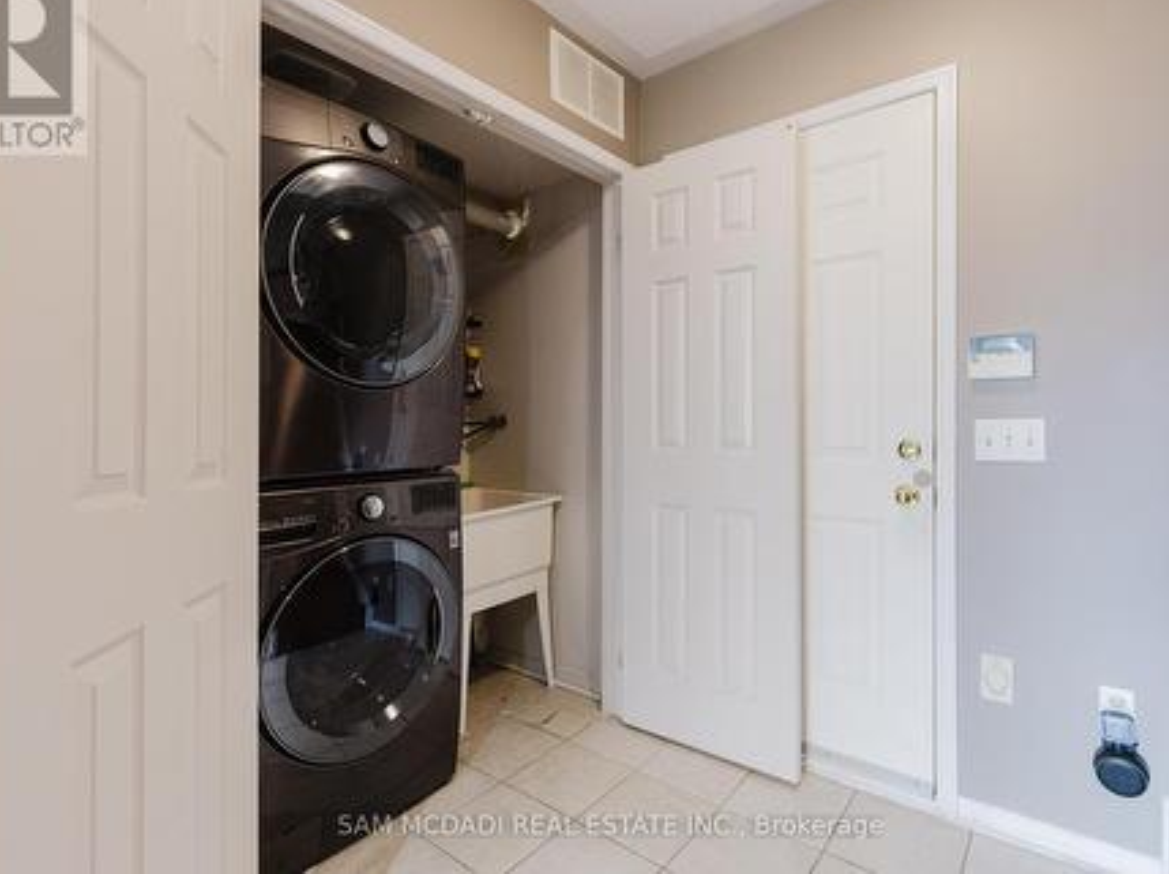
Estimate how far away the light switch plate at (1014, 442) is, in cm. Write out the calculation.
Endpoints: (973, 440), (1046, 440)
Actual size ~ 19.7 cm
Size in pixels = 1046 - 973 = 73 px
Focal length ~ 570 px
Distance from the camera = focal length * actual size / size in pixels = 570 * 19.7 / 73 = 153.8 cm
